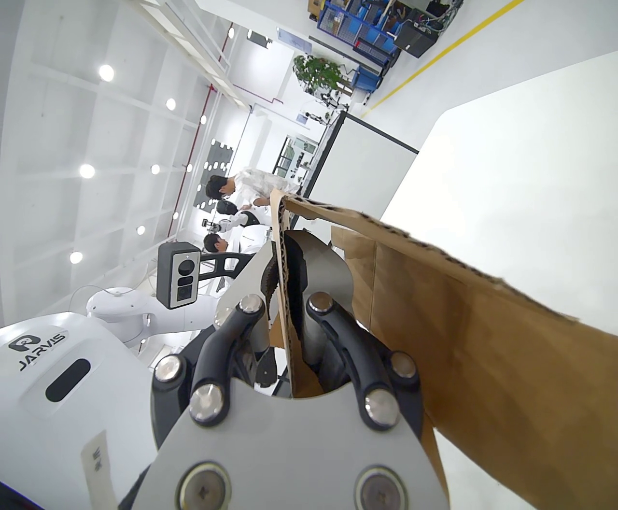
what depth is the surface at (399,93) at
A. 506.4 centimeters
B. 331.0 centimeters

B.

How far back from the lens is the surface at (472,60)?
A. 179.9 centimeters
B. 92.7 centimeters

A.

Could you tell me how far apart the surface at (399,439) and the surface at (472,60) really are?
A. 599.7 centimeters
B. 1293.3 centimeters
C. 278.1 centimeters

C.

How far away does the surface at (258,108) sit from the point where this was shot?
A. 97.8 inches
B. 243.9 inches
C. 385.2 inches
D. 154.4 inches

B.

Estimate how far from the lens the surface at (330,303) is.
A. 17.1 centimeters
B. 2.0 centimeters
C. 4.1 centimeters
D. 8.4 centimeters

D.

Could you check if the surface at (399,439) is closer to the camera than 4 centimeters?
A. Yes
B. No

B.

